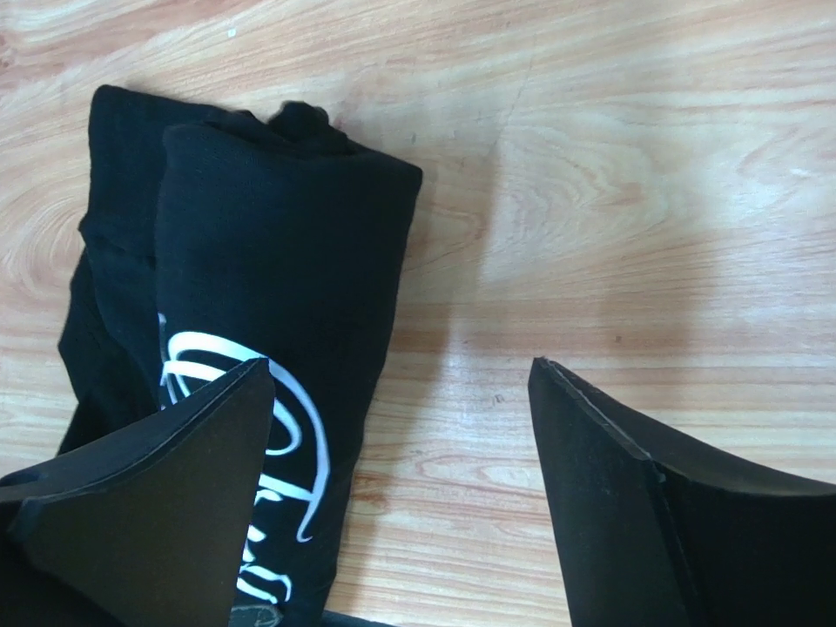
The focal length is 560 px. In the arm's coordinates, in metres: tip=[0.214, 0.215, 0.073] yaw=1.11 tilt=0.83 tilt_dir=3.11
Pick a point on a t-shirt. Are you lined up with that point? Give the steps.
T-shirt: pixel (283, 248)
Going straight down, the gripper lands at: (469, 336)
Gap right in the picture ~ -0.039 m
Gap up in the picture ~ 0.033 m
Picture right, in the arm's axes = (cos(yaw), sin(yaw)) = (cos(1.11), sin(1.11)) = (0.445, 0.896)
Picture up, in the arm's axes = (-sin(yaw), cos(yaw)) = (-0.896, 0.445)
Move = gap right * picture right + gap up * picture up = -0.039 * (0.445, 0.896) + 0.033 * (-0.896, 0.445) = (-0.047, -0.020) m
New position = tip + move = (0.214, 0.215) + (-0.047, -0.020) = (0.167, 0.195) m
Length of the move = sqrt((-0.047)**2 + (-0.020)**2) = 0.051 m
Lined up (within 0.02 m)? 0.051 >= 0.02, so no
